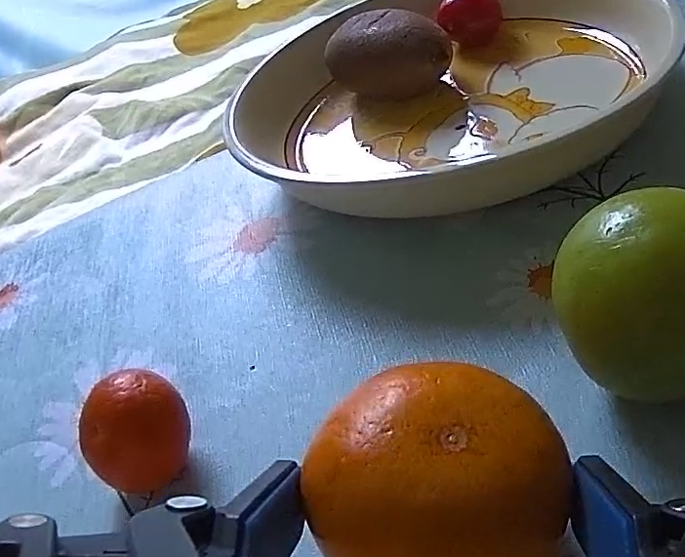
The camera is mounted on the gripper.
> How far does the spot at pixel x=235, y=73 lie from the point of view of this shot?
About 0.942 m.
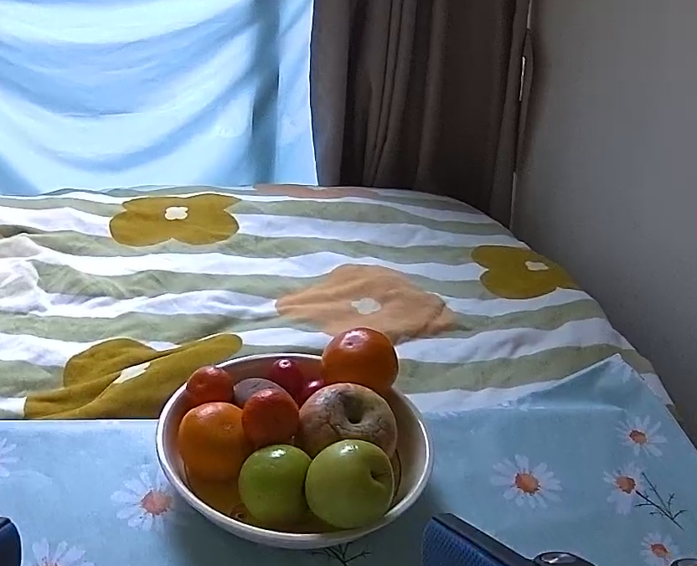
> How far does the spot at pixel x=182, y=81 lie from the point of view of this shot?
About 1.602 m.
